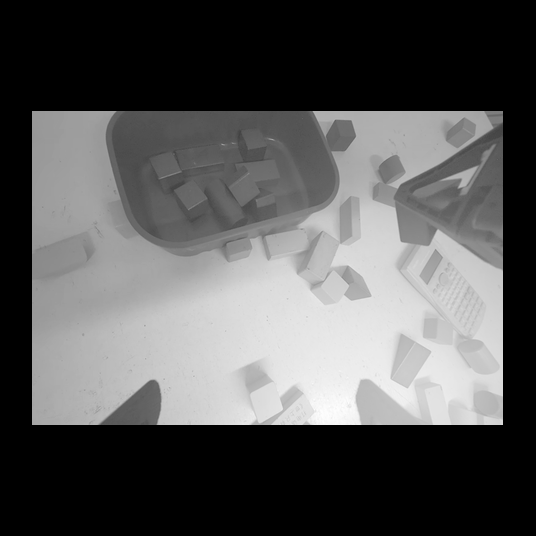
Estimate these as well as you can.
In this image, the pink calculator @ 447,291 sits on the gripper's right.
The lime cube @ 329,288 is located 187 mm from the end effector's fingertips.
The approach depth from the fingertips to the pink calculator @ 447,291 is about 205 mm.
